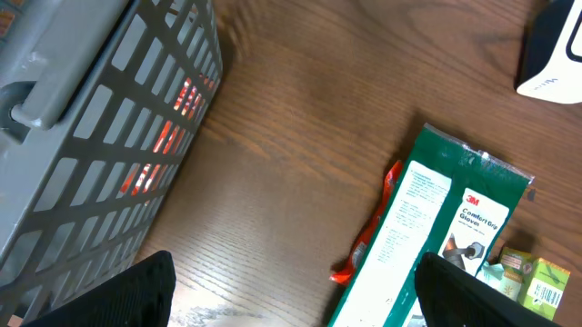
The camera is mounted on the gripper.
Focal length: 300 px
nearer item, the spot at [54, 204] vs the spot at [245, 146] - The spot at [54, 204].
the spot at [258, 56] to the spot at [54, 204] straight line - 0.295 m.
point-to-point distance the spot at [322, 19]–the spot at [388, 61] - 0.103 m.
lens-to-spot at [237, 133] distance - 0.370 m.
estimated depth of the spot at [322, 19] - 0.384 m.
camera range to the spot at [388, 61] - 0.385 m.
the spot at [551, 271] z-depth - 0.321 m.
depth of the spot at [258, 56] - 0.377 m.
